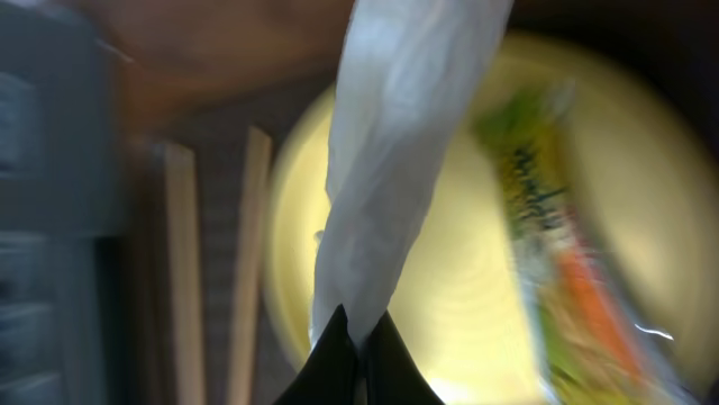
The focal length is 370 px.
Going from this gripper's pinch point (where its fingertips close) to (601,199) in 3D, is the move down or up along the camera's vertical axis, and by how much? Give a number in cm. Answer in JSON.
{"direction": "up", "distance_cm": 3.5}

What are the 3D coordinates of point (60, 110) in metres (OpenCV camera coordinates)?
(-0.195, -0.059, 0.237)

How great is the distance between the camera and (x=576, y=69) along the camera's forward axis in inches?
5.93

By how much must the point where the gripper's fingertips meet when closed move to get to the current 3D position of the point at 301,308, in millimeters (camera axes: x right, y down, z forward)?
(-29, 24, 103)

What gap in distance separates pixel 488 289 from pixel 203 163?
0.188 meters

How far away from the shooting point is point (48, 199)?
22.2 centimetres

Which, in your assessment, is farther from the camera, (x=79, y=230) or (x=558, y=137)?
(x=79, y=230)

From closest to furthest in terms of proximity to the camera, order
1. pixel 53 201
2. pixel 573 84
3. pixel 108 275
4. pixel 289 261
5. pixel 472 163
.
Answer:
1. pixel 573 84
2. pixel 472 163
3. pixel 289 261
4. pixel 53 201
5. pixel 108 275

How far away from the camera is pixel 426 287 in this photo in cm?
18.5

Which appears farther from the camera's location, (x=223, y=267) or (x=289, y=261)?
(x=223, y=267)

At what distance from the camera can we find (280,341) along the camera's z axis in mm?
217

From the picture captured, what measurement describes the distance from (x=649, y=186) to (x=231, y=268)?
8.58 inches

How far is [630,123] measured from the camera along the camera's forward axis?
14.2 cm

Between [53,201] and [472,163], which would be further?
[53,201]

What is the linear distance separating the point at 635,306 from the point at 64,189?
0.315 meters

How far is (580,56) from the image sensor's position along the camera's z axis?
154mm

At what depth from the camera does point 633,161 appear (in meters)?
0.143

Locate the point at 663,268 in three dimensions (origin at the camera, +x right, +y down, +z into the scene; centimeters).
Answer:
(12.2, 2.7, 14.3)

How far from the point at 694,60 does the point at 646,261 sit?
0.280 ft

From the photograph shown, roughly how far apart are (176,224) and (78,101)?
4.32 inches

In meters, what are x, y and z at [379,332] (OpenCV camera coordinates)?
(0.005, 0.028, 0.077)

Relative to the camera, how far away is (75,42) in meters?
0.254

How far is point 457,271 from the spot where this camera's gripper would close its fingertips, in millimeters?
99

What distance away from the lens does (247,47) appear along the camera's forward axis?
0.766 ft

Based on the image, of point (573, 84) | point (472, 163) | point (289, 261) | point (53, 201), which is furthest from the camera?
point (53, 201)

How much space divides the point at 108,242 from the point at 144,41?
14.8 centimetres

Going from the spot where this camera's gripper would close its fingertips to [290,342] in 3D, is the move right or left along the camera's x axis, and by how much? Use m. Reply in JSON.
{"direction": "left", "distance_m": 0.035}
